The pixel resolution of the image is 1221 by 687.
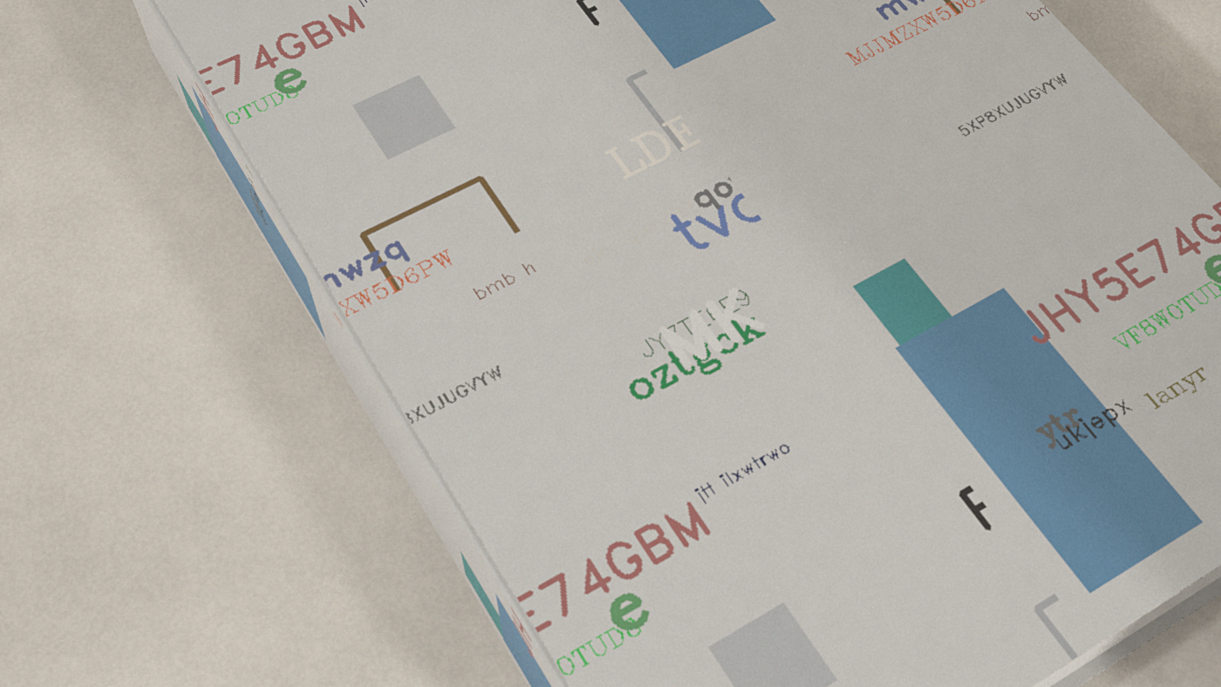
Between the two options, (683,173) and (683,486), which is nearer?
(683,486)

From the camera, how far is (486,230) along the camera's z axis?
0.227m

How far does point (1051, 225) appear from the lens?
8.98 inches

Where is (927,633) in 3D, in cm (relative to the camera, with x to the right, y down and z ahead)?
(4.0, 3.6, 19.8)

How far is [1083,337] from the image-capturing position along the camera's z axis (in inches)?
8.61

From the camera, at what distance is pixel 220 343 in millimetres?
252

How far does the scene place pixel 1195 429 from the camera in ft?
0.695

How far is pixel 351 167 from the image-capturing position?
23.2 cm

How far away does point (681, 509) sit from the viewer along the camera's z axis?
0.675 ft

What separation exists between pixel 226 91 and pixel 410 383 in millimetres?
59

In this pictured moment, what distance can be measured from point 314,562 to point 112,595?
29 mm

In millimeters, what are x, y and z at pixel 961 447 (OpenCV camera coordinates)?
(47, 14, 210)

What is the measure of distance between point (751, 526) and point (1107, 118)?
0.287 ft

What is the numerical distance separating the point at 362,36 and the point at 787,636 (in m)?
0.115

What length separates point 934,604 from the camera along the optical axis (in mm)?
200

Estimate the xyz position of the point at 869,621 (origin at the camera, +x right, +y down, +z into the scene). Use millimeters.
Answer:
(33, 35, 198)

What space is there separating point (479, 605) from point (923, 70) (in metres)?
0.105

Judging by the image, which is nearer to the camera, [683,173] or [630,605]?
[630,605]

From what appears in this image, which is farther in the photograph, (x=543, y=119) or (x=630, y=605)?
(x=543, y=119)

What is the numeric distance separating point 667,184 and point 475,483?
0.180ft

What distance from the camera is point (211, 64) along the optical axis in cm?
24.2
